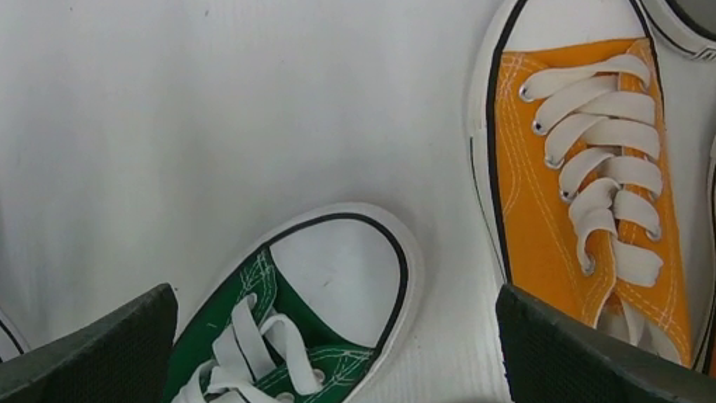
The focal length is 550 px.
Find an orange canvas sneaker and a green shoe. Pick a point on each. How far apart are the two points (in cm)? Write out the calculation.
Orange canvas sneaker: pixel (569, 145), depth ≈ 23.8 cm
Green shoe: pixel (309, 316), depth ≈ 25.5 cm
Difference across the image ≈ 13.8 cm
Depth difference = 25.5 - 23.8 = 1.7 cm
Total distance = √(difference across the image² + depth difference²) = √(13.8² + 1.7²) = 13.9 cm
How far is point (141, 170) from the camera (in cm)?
31.9
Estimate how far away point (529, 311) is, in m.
0.121
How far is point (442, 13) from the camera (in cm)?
30.0
